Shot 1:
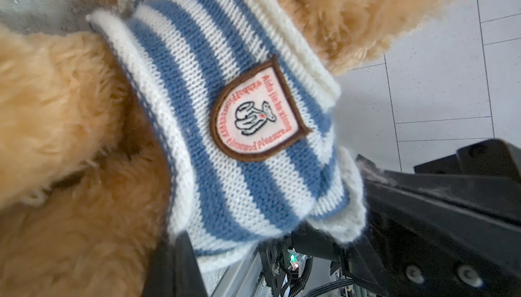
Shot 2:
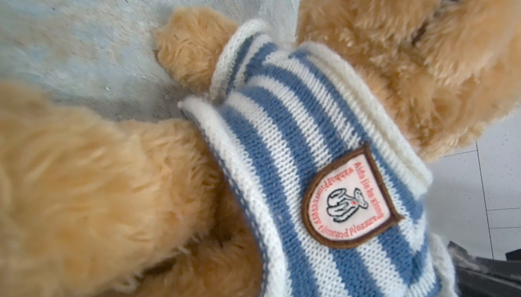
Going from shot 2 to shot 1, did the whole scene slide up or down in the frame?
Up
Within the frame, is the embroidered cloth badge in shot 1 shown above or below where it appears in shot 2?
Above
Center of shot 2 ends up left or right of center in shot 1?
Left
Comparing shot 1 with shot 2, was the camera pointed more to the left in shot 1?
No
